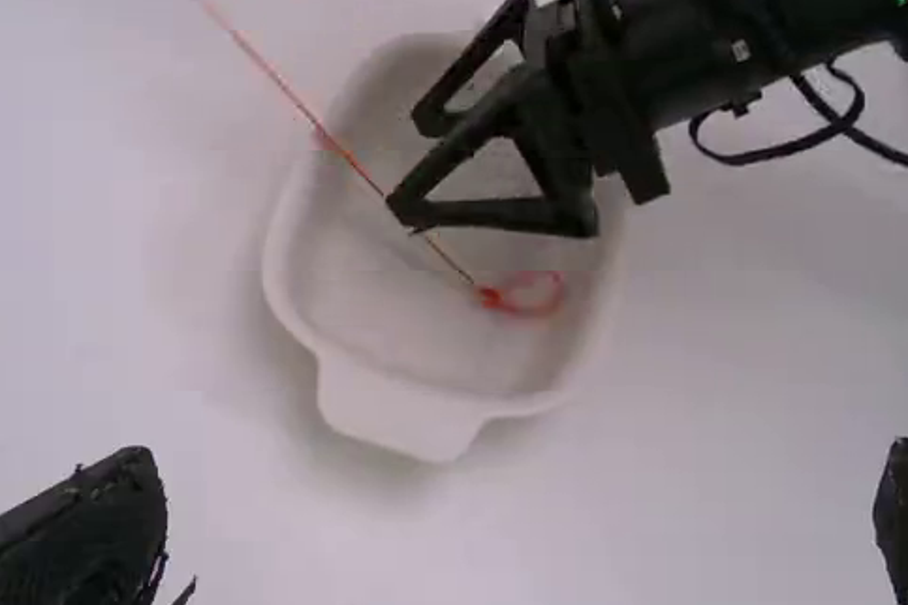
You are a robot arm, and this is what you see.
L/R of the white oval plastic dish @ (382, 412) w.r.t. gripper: left
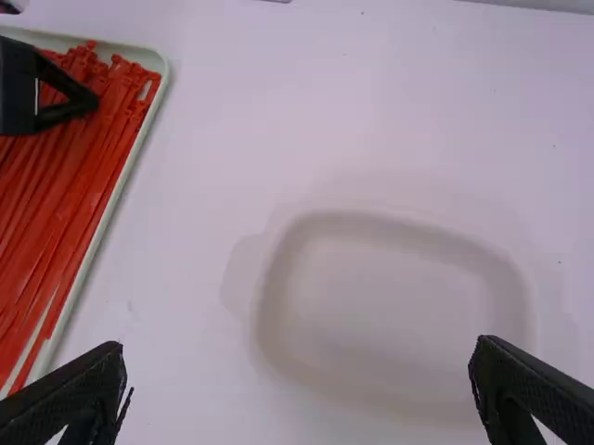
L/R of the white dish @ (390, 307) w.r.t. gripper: right
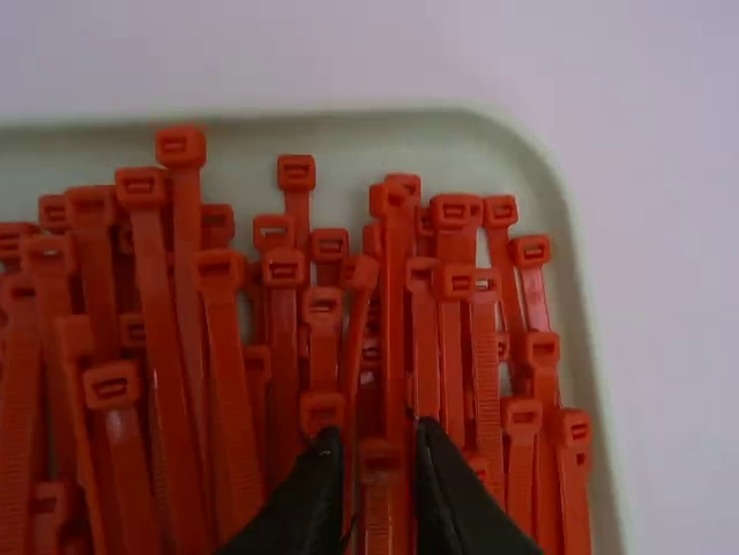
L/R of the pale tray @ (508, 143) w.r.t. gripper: right
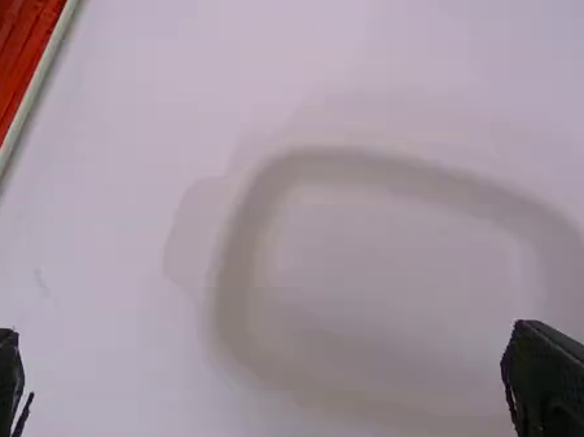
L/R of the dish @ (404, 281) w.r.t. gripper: right
